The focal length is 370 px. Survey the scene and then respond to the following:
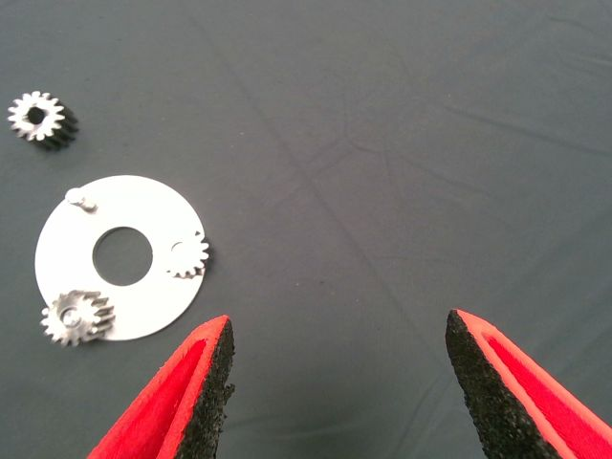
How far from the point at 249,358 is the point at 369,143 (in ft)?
0.730

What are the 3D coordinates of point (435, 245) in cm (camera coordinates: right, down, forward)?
(11.9, 0.8, 34.4)

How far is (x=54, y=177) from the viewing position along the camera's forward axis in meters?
0.316

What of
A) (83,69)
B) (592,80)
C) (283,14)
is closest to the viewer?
(83,69)

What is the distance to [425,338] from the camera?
33.3 cm

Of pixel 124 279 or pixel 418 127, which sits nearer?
pixel 124 279

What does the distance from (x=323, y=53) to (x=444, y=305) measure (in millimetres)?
266

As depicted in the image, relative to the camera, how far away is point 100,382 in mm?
299

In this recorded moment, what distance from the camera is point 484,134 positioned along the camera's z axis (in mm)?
362

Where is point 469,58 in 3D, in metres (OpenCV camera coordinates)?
(0.164, -0.181, 0.371)

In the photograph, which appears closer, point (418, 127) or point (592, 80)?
point (418, 127)

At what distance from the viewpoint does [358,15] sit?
0.365 metres

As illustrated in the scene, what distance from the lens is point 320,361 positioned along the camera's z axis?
321 millimetres

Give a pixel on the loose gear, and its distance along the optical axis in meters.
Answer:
(40, 118), 0.312 meters

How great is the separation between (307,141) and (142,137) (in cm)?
14.8

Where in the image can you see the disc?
(86,287)

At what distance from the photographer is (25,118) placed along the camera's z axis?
30.2 centimetres

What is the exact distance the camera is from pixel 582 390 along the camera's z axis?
34.1 centimetres

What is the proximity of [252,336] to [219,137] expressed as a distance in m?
0.180
